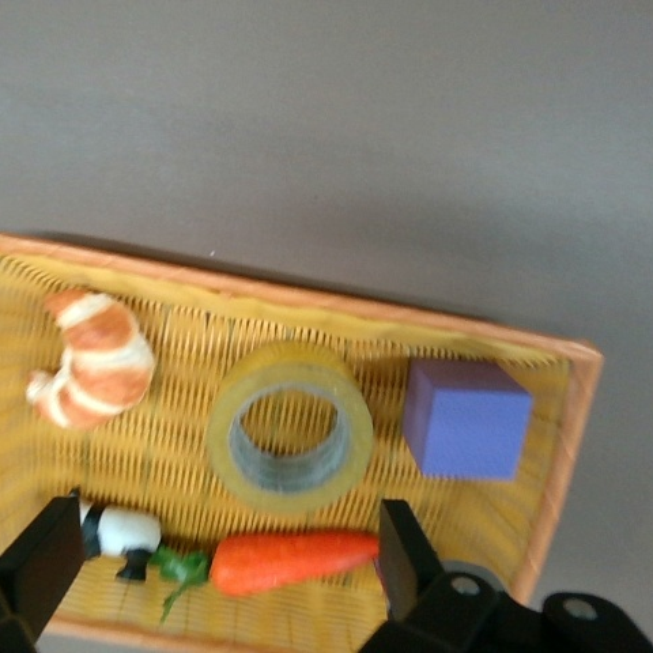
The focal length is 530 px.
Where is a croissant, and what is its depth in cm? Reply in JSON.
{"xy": [102, 377], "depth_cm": 33.7}
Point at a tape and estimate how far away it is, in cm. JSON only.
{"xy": [302, 482], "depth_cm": 37.4}
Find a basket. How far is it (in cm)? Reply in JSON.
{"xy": [142, 461], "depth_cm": 41.3}
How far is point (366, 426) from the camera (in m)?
0.346
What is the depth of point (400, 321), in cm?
31.7
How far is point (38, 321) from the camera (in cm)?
36.9
